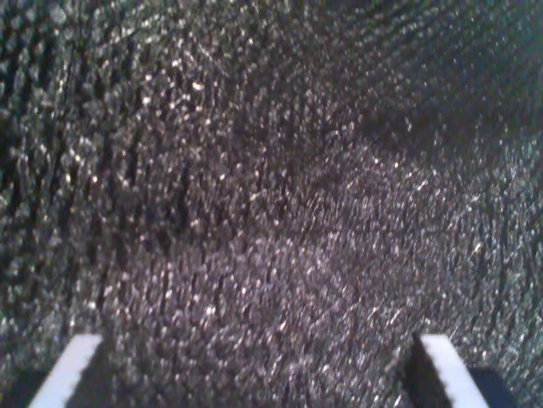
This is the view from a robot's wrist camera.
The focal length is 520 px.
Check whether the distance from the camera to pixel [2, 116] is below 11 centimeters. No.
Tell me the distance from the viewpoint to pixel [84, 244]. (Unit: cm) That's 22.7 centimeters.
How far is it from pixel [84, 244] over to pixel [476, 280]? (Unit: cm) approx 19.9 centimeters
What's the z-distance of pixel [293, 291] from the camera? (Unit: cm) Looks like 24.6 centimeters.
Which has more distance from the camera: pixel [61, 246] or pixel [455, 152]? Pixel [455, 152] is more distant.
In this picture, how far from the camera is pixel [476, 280]? (Unit: cm) Somewhere near 27.8 centimeters.
Distance of pixel [498, 248] from the lens? (Unit: cm) Approximately 29.0 centimeters.
